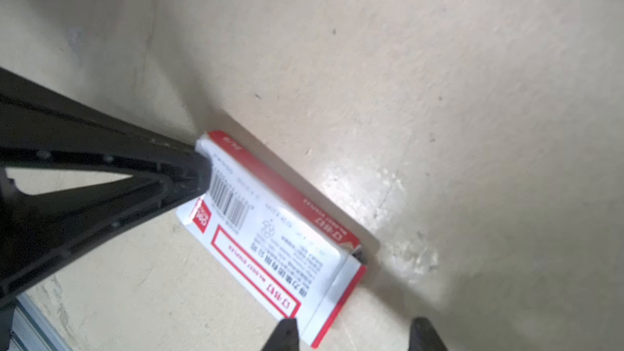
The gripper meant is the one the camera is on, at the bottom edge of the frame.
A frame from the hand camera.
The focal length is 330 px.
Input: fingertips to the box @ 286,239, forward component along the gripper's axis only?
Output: Approximately 3 cm.
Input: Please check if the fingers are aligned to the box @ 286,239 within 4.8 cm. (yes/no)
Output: Yes.
